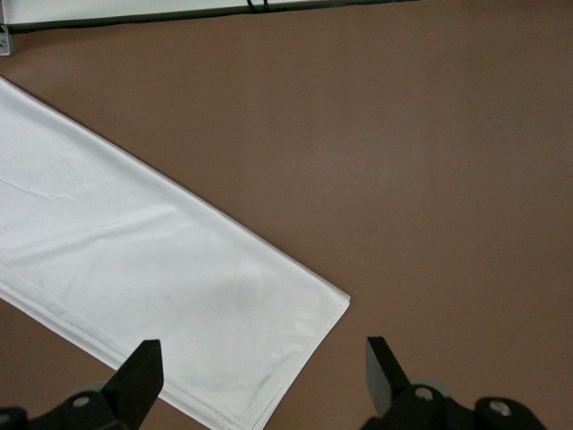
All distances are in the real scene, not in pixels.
Quick check: how far is pixel (x=437, y=140) from pixel (x=301, y=112)? 0.208 m
the depth at pixel (x=392, y=176)? 0.524 m
what is distance of pixel (x=63, y=167) to the camera 0.555 m
Now find how far pixel (x=316, y=136) is from pixel (x=63, y=167). 0.410 m
Roughly how far is pixel (x=58, y=282) from pixel (x=392, y=176) in the actual scene? 0.560 m
How far back from the lens is pixel (x=58, y=282)? 0.560 m
depth from camera for pixel (x=351, y=58) 0.513 m
How far away does pixel (x=437, y=140) sit from the point where this was shot? 0.517 m
